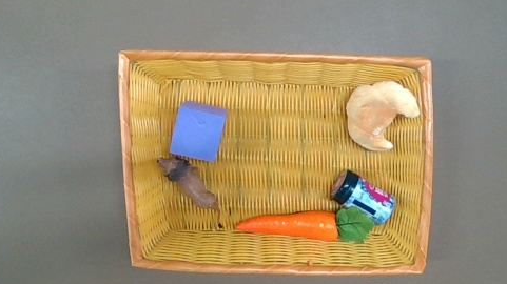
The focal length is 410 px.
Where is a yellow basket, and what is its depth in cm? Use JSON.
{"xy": [286, 148], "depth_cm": 57.9}
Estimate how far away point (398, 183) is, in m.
0.56
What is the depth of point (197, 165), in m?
0.58
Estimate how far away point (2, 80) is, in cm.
57.6
